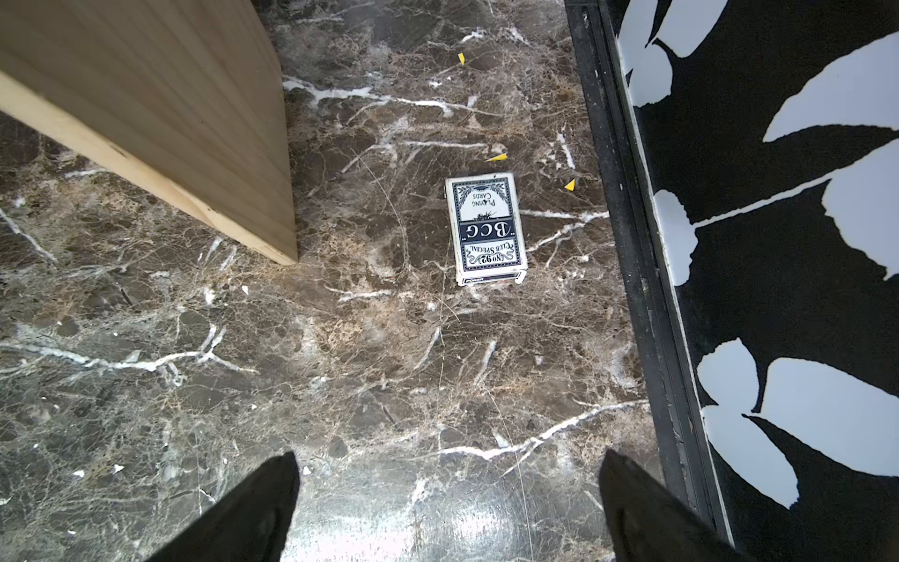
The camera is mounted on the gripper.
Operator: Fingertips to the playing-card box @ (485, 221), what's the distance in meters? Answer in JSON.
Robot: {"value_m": 0.229}
